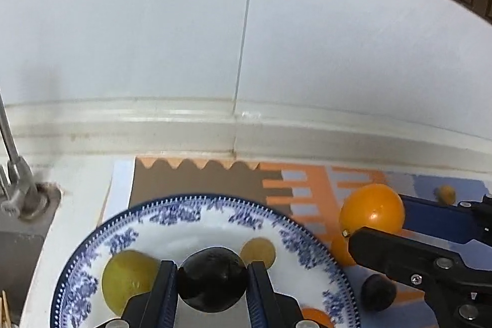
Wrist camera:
<question>Sweeping your eyes across this photo in one direction, from which side, right or left, should you start so that the yellow-green fruit at pixel (x=127, y=280) is seen before the small yellow fruit at pixel (x=258, y=252)?</question>
<answer>left</answer>
<question>If the two objects switched spots, which would shift left in the camera's view, the small yellow fruit at pixel (x=258, y=252) or the yellow-green fruit at pixel (x=127, y=280)?</question>
<answer>the small yellow fruit</answer>
<question>If the blue-and-white plate at pixel (x=75, y=288) were nudged away from the picture's centre line, which way would it travel, left or right?</question>
<answer>left</answer>
<question>If someone looks at this photo as it is, which side, right or left, should they search for the blue-and-white plate at pixel (x=75, y=288)?</question>
<answer>left</answer>
